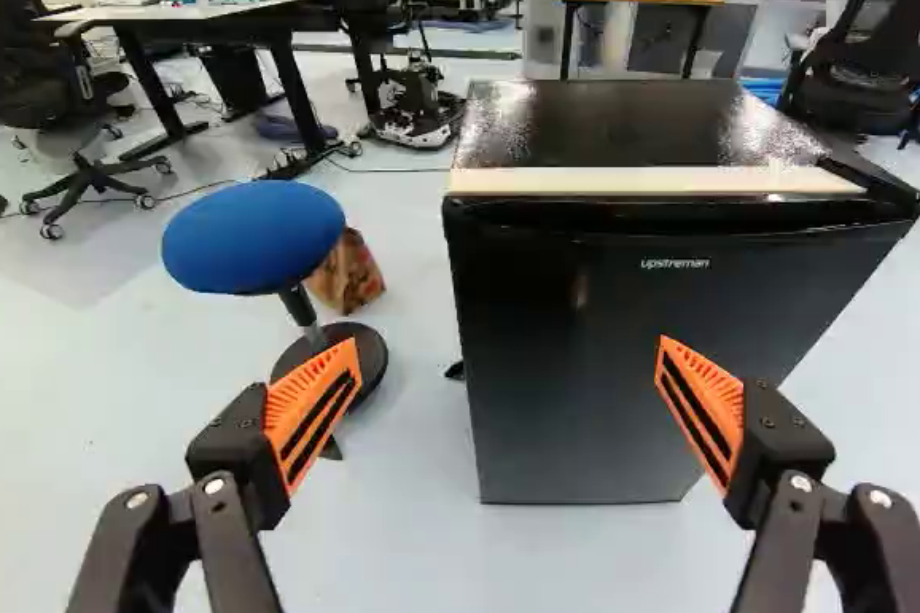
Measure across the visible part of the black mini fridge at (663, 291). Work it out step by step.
True size ≈ 45.1 cm
Edge pixels: (454, 291), (858, 291)
Size in pixels = 858 - 454 = 404 px
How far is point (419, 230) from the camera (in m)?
1.673
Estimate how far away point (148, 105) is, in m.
2.906
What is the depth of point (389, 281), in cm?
142.1
